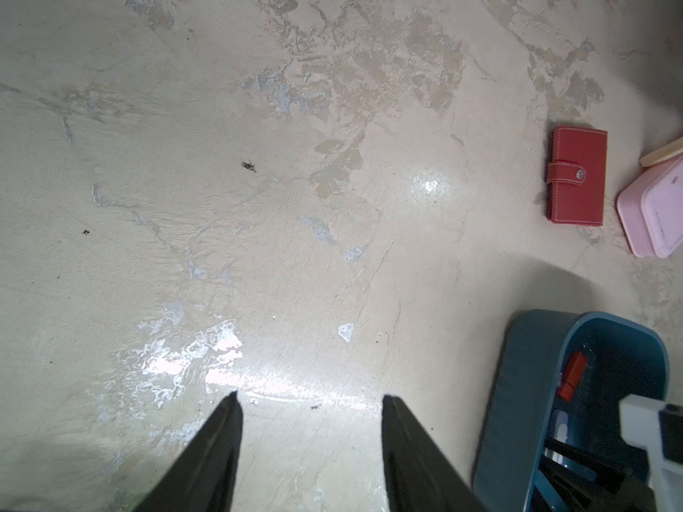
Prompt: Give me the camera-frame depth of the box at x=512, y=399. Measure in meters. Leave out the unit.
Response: 0.316

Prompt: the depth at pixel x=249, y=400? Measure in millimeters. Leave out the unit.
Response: 245

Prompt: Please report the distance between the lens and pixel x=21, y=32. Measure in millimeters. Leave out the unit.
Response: 183

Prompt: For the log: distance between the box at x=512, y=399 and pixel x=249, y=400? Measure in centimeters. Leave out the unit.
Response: 26.7

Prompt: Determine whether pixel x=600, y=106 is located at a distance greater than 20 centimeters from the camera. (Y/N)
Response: Y

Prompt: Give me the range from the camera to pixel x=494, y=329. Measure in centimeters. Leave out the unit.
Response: 33.8

